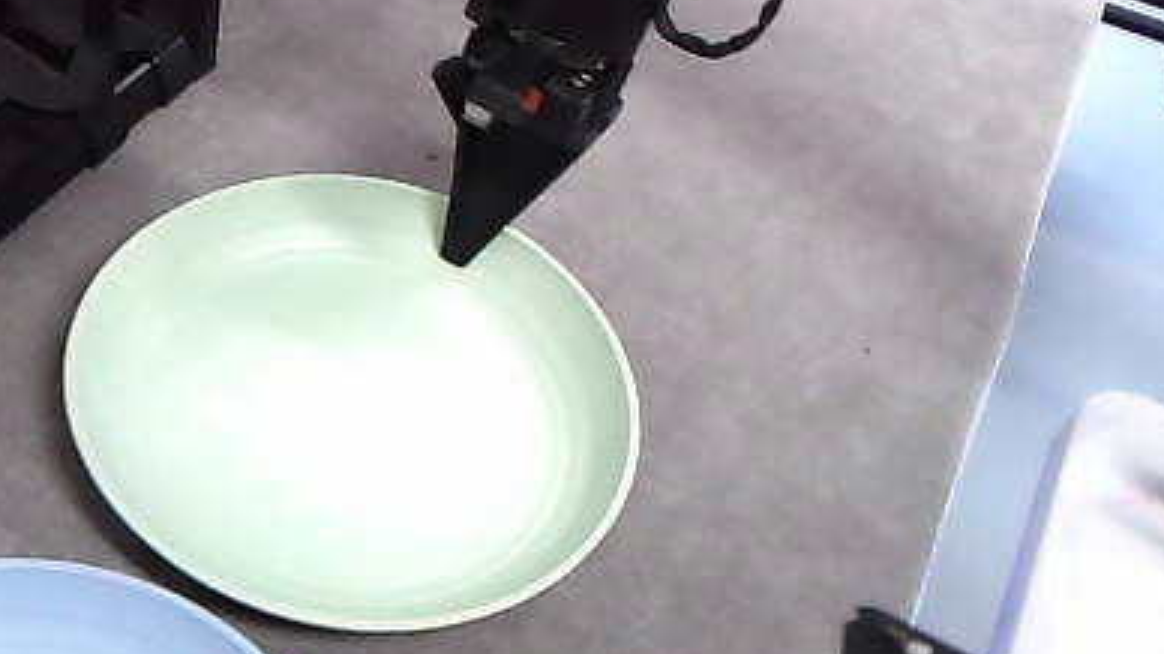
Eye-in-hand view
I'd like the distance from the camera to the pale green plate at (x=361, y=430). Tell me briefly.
That's 48.6 cm.

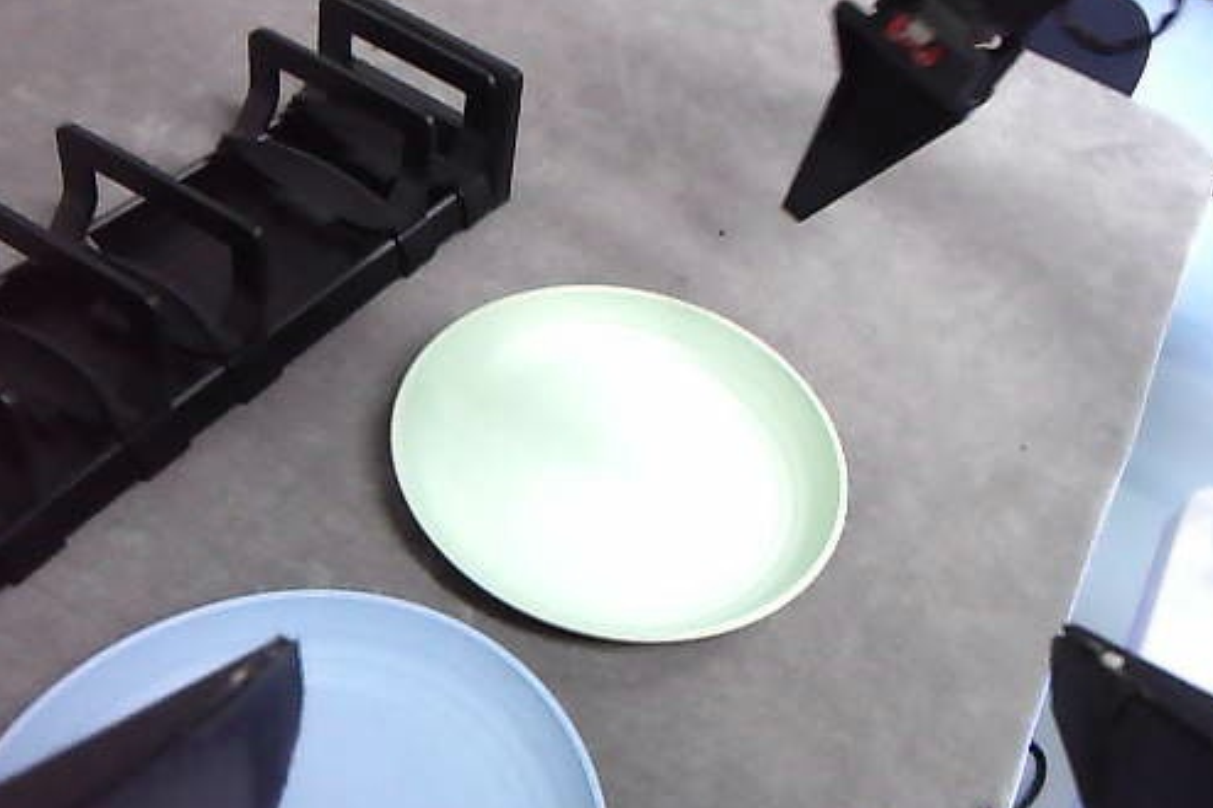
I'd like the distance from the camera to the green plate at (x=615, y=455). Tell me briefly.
That's 50.7 cm.

